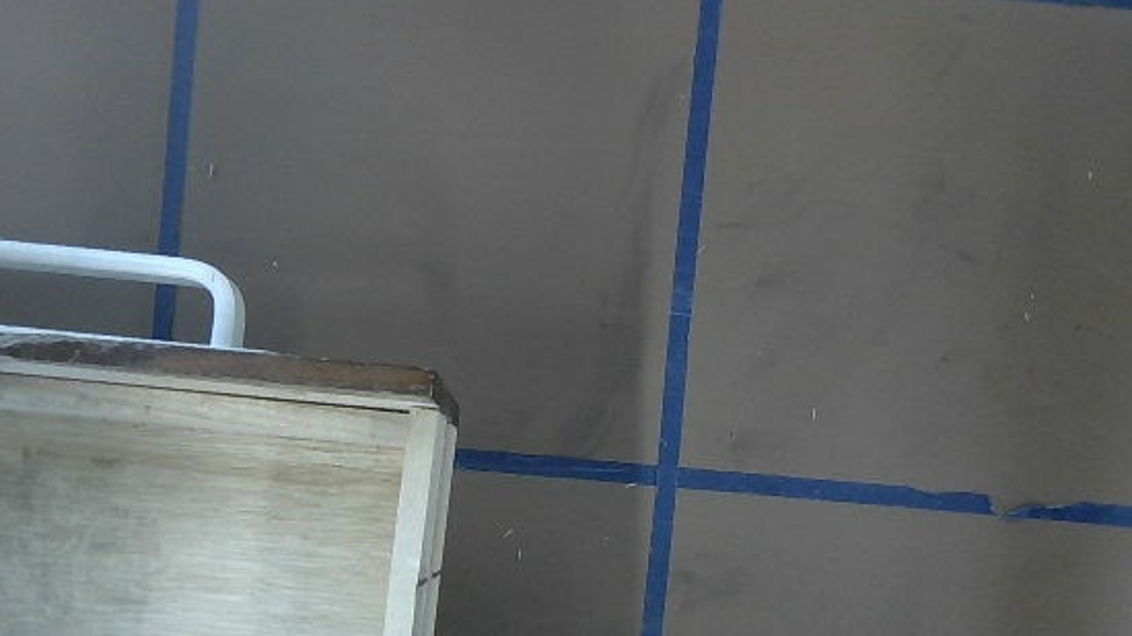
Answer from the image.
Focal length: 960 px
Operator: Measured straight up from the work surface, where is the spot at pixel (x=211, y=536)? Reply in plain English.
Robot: Measured up from the work surface, the spot at pixel (x=211, y=536) is at 4.1in.
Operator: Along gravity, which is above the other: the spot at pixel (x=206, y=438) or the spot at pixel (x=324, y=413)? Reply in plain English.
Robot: The one that's higher is the spot at pixel (x=324, y=413).
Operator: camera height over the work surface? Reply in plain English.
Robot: The camera is 17.6in above the work surface.
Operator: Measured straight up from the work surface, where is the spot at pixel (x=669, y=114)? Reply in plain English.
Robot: The spot at pixel (x=669, y=114) is 0.0in above the work surface.
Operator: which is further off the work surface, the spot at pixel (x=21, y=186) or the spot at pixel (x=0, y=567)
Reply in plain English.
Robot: Of the spot at pixel (x=21, y=186) and the spot at pixel (x=0, y=567), the spot at pixel (x=0, y=567) is higher.
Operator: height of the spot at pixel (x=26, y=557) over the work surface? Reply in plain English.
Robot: The spot at pixel (x=26, y=557) is 4.2in above the work surface.
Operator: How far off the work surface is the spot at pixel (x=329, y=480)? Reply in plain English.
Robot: The spot at pixel (x=329, y=480) is 4.1in above the work surface.
